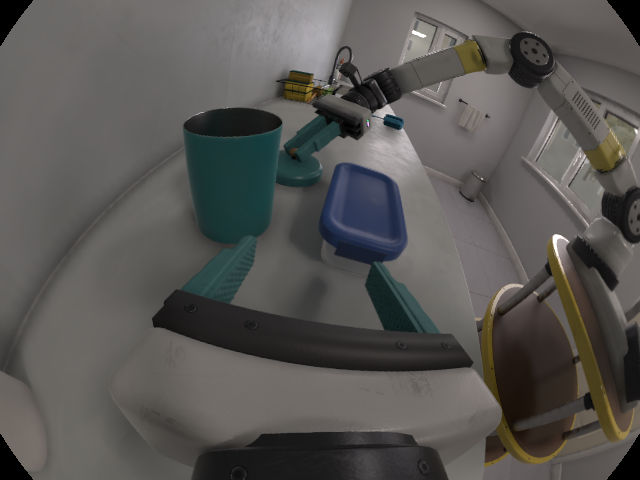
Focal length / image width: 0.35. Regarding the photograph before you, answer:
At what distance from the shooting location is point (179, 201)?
0.289m

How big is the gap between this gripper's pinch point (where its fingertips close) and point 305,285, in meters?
0.067

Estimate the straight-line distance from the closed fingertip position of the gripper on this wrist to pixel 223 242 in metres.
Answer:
0.130

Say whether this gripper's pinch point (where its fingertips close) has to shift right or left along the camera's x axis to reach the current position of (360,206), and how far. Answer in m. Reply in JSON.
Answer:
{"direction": "right", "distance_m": 0.053}

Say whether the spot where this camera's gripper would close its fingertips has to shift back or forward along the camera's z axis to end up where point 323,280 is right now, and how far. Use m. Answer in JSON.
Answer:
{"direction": "forward", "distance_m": 0.068}

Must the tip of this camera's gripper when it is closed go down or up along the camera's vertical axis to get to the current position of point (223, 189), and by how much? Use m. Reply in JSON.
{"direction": "up", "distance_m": 0.068}

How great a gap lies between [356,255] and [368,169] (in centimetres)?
16.3

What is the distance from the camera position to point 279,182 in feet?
1.187

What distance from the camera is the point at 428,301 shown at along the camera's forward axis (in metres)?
0.260

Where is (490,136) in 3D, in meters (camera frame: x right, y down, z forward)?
(2.186, -1.327, 2.092)

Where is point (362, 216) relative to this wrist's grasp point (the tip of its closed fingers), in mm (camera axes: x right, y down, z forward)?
(52, -45, 59)

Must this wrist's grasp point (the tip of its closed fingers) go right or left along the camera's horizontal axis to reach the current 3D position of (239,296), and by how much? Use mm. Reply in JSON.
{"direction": "left", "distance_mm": 77}

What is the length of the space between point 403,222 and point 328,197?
91 millimetres

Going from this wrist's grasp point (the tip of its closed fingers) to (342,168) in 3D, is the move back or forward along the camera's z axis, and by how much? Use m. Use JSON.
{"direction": "forward", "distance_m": 0.121}

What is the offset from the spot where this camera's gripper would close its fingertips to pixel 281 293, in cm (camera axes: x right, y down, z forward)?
(-3.5, 3.7, 4.5)

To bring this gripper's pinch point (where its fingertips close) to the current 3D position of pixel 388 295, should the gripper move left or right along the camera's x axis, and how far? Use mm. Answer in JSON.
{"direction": "right", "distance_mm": 51}

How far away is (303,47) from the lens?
85.7 cm

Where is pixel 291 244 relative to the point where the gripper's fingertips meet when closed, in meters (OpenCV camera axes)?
(-0.030, -0.013, 0.095)

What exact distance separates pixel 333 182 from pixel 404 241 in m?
0.113

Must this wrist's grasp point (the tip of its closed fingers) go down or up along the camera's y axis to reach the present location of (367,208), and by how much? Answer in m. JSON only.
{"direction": "up", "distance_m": 0.056}
